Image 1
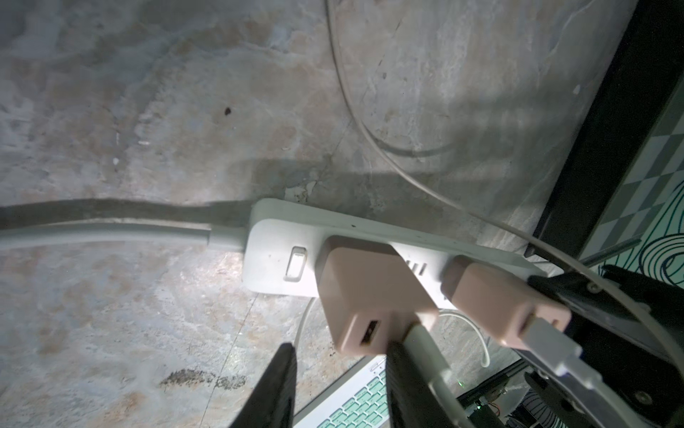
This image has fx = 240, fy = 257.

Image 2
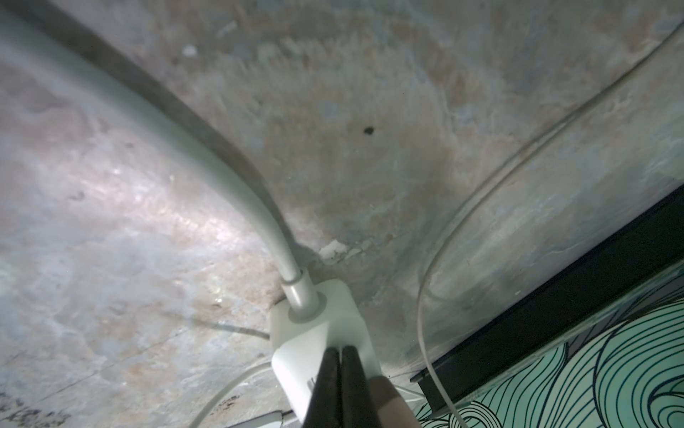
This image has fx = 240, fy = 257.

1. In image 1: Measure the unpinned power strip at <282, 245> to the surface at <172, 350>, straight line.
10.5 cm.
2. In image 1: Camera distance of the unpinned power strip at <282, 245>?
10.7 cm.
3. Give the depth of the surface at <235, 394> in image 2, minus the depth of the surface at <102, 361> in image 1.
2.7 cm.
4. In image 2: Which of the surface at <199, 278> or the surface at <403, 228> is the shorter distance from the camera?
The surface at <199, 278>.
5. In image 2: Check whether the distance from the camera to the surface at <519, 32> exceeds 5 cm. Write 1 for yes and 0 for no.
1
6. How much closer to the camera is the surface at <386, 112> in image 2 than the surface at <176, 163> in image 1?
2.9 cm.
